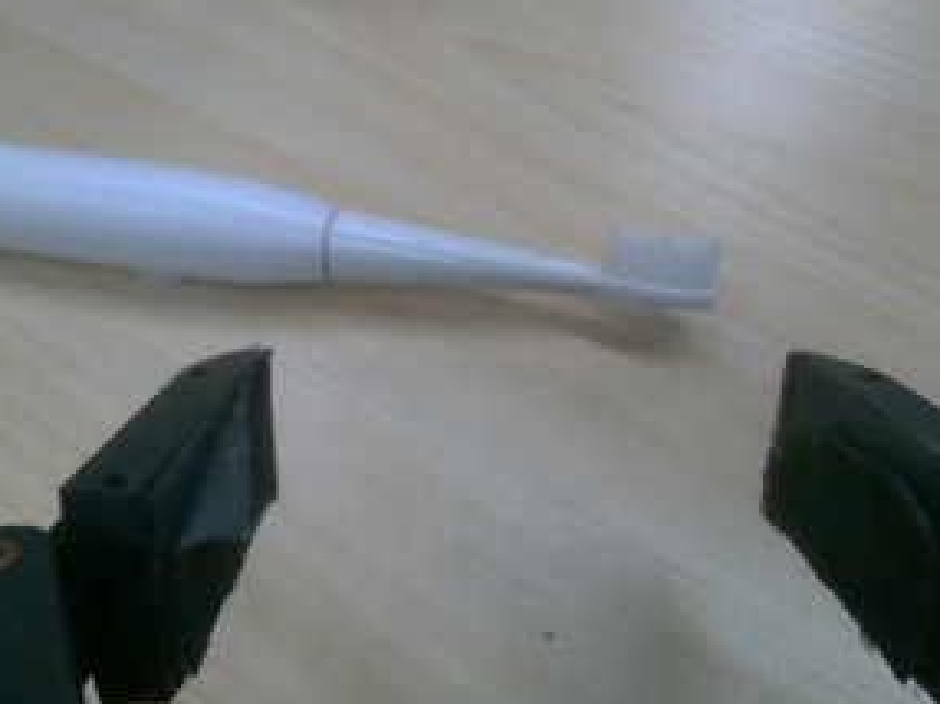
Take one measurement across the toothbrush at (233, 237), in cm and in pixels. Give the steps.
True size ≈ 2.3 cm
Endpoints: (228, 279), (242, 178)
Size in the image = √((242 − 228)² + (279 − 178)²) = 102 px
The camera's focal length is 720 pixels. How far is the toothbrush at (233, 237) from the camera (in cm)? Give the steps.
Depth = focal length × true size / size in the image = 720 × 2.3 / 102 = 16.2 cm
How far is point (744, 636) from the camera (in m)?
0.130
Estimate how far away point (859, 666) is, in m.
0.127
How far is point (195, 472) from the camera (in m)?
0.072
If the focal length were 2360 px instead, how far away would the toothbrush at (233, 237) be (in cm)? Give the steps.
Depth = focal length × true size / size in the image = 2360 × 2.3 / 102 = 53.2 cm
